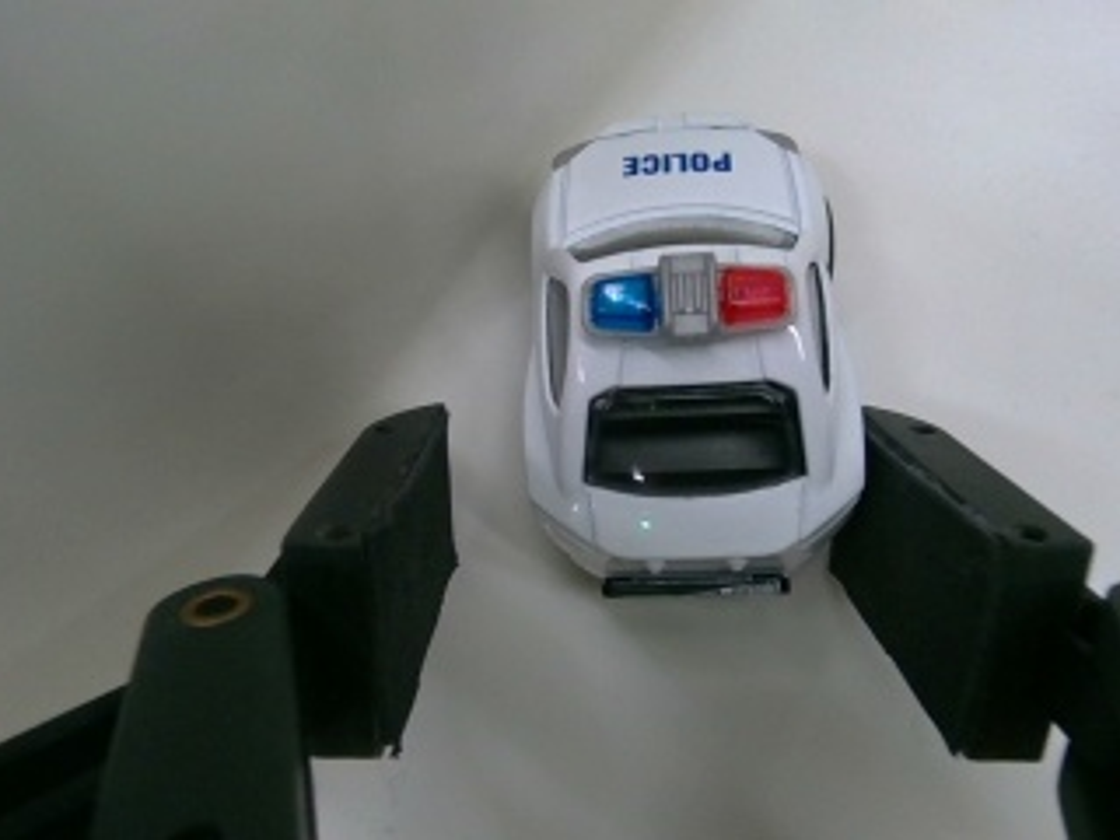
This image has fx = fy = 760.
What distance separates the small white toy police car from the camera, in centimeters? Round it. 8
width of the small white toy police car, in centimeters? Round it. 3
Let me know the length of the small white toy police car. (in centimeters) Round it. 5
